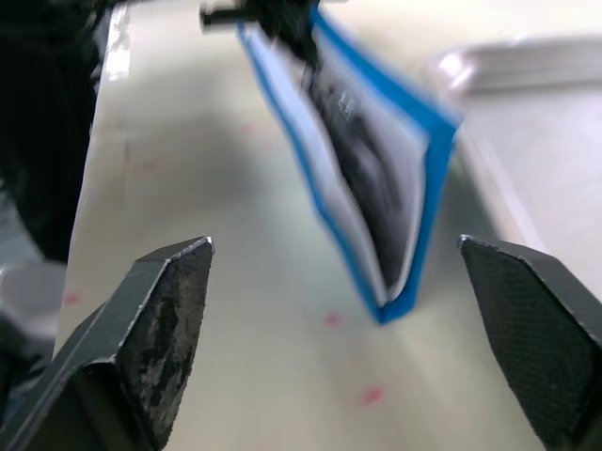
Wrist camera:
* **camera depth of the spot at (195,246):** 8 centimeters
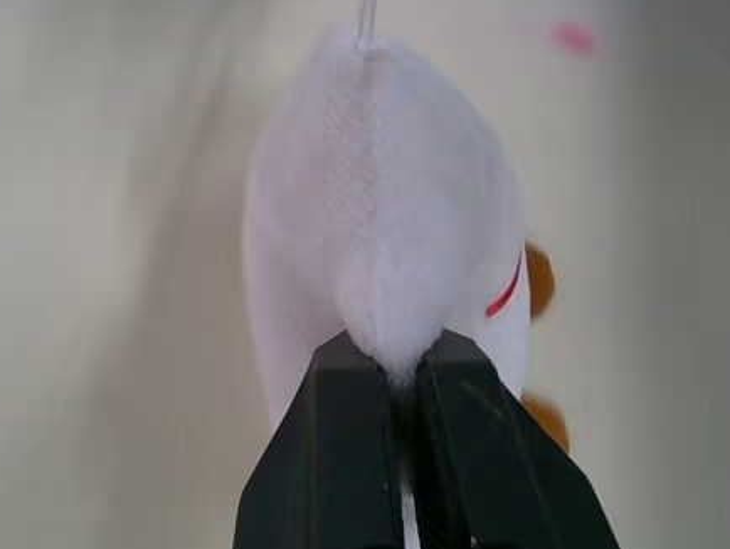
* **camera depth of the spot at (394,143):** 9 centimeters
